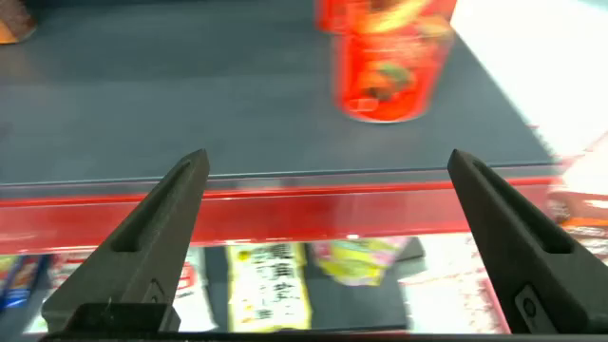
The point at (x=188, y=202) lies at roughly 104 mm from the camera.
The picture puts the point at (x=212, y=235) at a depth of 193 mm.
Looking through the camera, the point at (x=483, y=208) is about 98 mm away.
